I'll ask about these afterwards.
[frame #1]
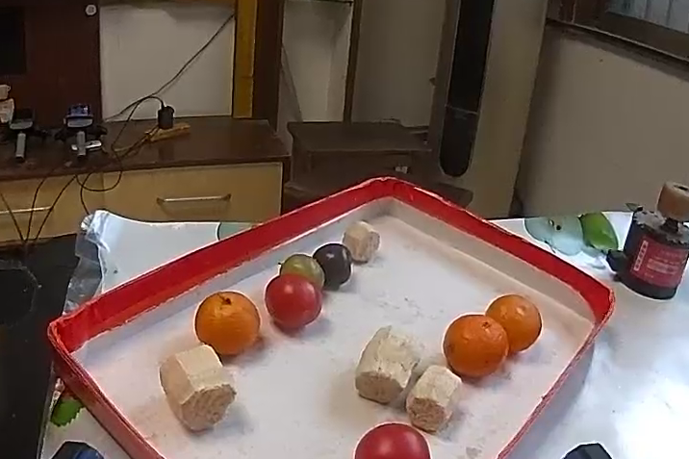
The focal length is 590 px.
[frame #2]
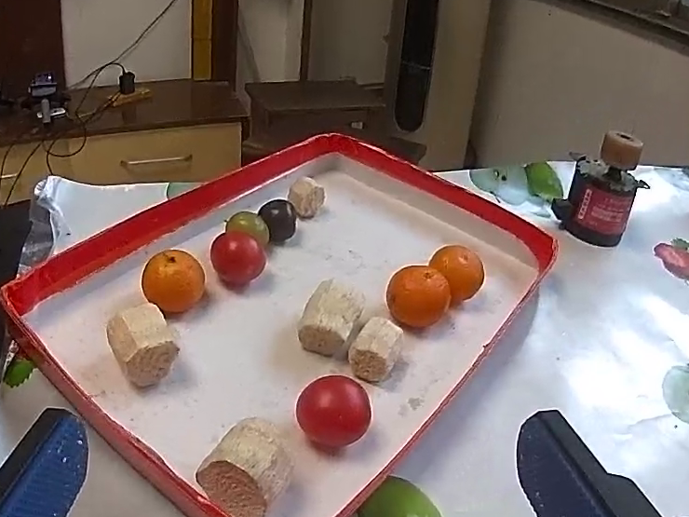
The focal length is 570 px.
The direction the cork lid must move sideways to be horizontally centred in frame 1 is left.
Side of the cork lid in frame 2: right.
